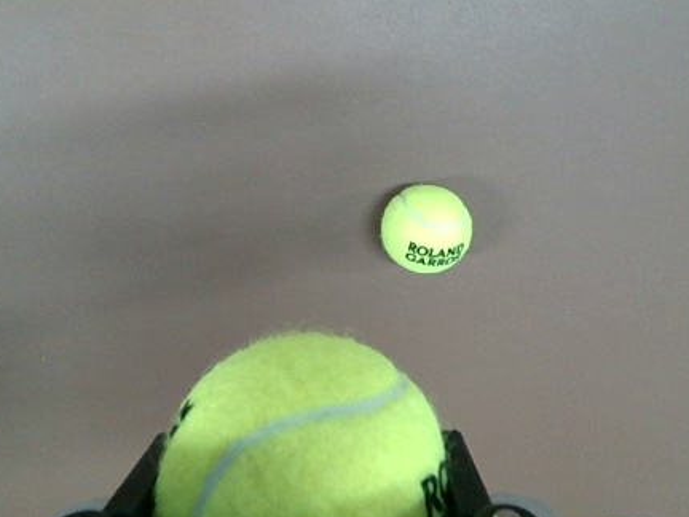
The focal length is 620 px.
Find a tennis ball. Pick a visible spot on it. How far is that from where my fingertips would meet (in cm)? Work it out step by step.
Where the fingertips would meet: pixel (309, 455), depth ≈ 16.4 cm
Tennis ball: pixel (302, 484), depth ≈ 11.7 cm
Forward = object depth − fingertip depth = 11.7 − 16.4 = -4.7 cm
Right of the fingertips ≈ 0.2 cm
Down from the fingertips ≈ -1.2 cm
Total distance = √(forward² + right² + down²) = √((-4.7)² + 0.2² + (-1.2)²) = 4.9 cm
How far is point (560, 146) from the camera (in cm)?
48.0
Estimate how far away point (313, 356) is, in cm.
14.0
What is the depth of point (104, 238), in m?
0.509
